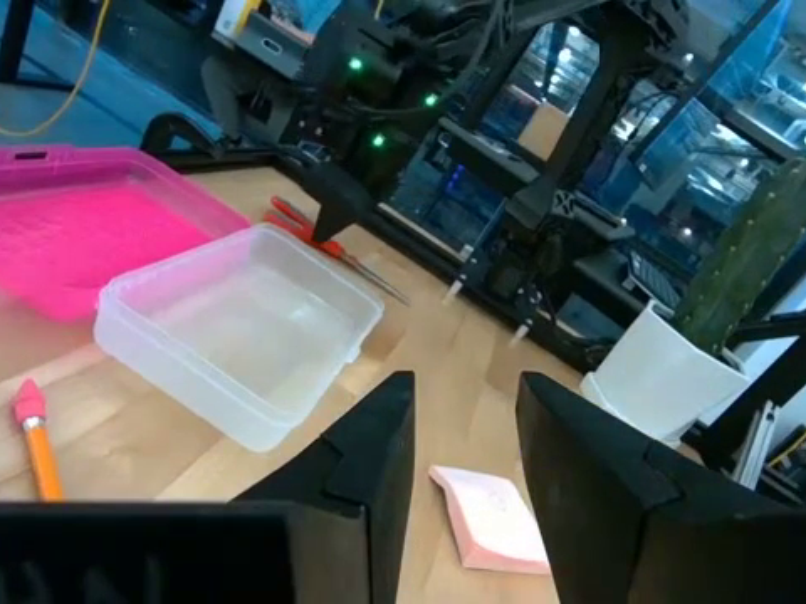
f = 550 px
In the photo, the pink eraser at (496, 527) is found to the right of the gripper.
The orange pencil sits 0.25 m from the gripper's fingertips.
Looking down the gripper's axis, the fingertips are behind the pink eraser at (496, 527) by 0.19 m.
To bring the jaws onto the pink eraser at (496, 527) vertically in the wrist view, the gripper should travel 0.21 m down.
